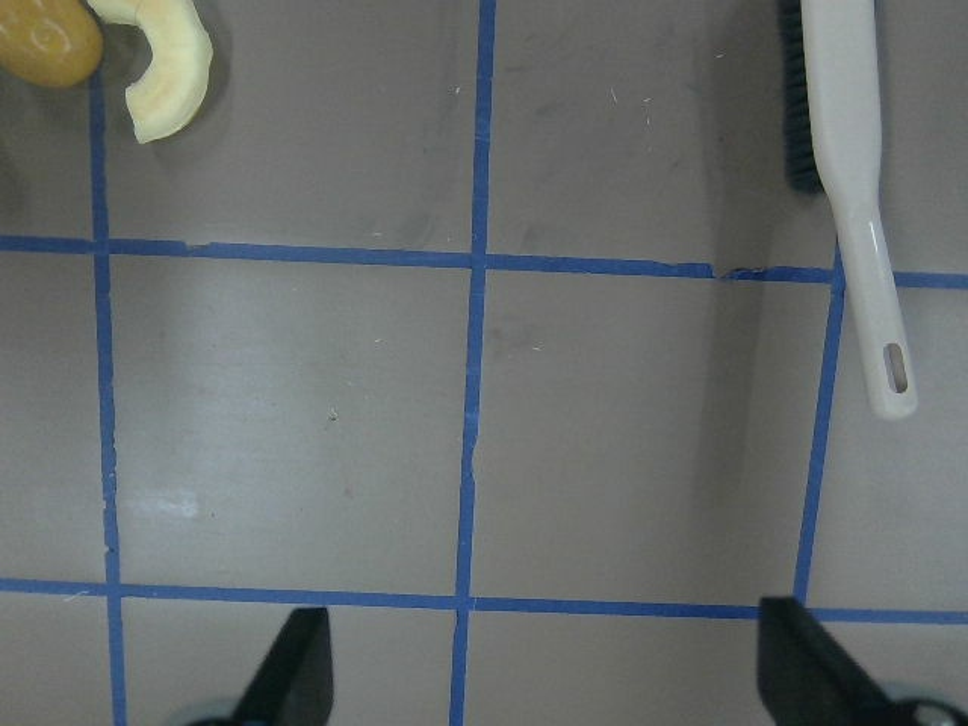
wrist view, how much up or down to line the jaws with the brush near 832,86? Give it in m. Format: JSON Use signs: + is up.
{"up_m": 0.187}
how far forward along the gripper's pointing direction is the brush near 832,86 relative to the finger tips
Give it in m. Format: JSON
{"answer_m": 0.250}
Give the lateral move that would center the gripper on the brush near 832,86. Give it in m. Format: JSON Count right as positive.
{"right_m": 0.177}
